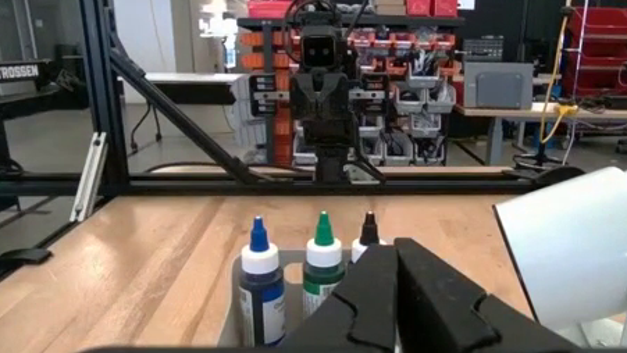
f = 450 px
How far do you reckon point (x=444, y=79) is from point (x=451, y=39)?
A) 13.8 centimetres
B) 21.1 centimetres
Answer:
B
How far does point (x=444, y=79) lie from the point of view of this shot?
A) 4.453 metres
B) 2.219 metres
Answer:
B
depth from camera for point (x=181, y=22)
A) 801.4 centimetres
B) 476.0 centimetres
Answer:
B
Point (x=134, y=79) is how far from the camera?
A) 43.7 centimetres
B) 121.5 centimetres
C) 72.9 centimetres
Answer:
C
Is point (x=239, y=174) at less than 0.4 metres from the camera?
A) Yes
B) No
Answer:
B
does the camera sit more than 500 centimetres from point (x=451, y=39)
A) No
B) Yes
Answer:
A
